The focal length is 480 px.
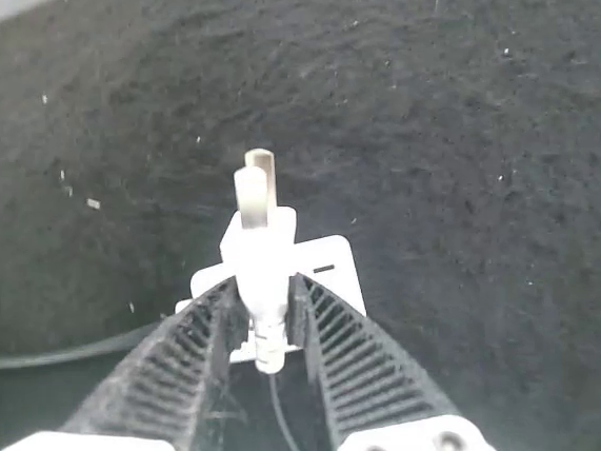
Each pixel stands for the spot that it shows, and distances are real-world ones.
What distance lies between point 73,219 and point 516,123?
155 mm

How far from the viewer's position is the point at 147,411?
0.272 ft

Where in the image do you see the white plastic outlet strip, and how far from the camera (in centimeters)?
[327,272], 14.2 centimeters

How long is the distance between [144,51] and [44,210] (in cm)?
6.3

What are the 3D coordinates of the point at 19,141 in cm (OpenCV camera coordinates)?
(-9.3, -2.8, 15.9)

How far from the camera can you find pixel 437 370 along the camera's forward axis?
0.160 meters

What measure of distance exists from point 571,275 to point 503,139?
0.171 feet

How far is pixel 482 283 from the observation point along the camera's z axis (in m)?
0.163

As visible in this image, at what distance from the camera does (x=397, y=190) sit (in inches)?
6.47

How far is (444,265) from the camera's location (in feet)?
0.536

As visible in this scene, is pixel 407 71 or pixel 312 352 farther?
pixel 407 71

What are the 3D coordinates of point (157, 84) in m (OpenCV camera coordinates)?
(-0.048, -0.047, 0.162)

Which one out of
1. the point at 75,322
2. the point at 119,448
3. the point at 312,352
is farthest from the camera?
the point at 75,322

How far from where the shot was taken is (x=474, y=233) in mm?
165

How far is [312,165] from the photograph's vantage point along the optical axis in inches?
6.43

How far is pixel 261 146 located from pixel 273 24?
0.042m

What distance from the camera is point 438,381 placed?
159 millimetres

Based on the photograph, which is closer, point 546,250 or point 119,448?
point 119,448
